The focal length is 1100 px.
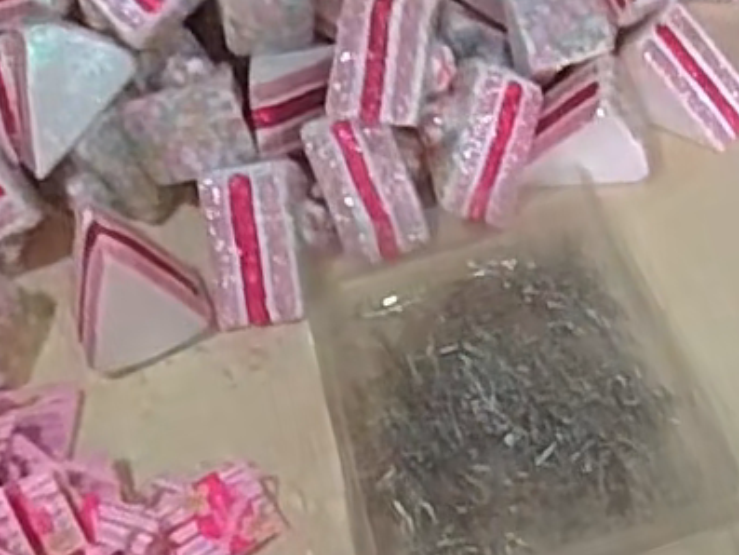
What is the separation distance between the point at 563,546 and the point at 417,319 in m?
0.154

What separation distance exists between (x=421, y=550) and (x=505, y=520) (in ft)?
0.139

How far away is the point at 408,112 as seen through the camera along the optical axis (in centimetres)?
61.1

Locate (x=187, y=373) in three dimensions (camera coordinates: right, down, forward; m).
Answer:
(-0.099, 0.052, 0.638)

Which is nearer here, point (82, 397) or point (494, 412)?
point (494, 412)

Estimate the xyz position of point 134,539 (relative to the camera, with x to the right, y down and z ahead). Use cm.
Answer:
(-10.9, 12.3, 56.0)

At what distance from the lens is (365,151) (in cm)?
65.4

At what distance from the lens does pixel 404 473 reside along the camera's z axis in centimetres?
56.7

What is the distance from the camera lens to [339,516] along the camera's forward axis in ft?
1.852

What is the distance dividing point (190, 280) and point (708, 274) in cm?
29.8

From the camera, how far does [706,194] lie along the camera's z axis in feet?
2.175

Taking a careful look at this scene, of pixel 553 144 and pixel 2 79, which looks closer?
pixel 553 144

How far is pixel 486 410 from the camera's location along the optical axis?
574 millimetres

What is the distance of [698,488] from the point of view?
1.763 ft

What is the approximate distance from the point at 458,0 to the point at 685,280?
237 millimetres

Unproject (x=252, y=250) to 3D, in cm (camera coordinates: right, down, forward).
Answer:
(-6.5, -1.6, 64.2)

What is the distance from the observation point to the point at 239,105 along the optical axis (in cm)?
66.5

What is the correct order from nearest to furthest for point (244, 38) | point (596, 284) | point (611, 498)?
1. point (611, 498)
2. point (596, 284)
3. point (244, 38)

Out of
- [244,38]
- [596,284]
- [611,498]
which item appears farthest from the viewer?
[244,38]

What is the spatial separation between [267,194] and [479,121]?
0.130 metres

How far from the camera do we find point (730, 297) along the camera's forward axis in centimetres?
60.1

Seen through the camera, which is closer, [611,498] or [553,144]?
[611,498]

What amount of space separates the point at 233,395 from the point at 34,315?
0.139 metres
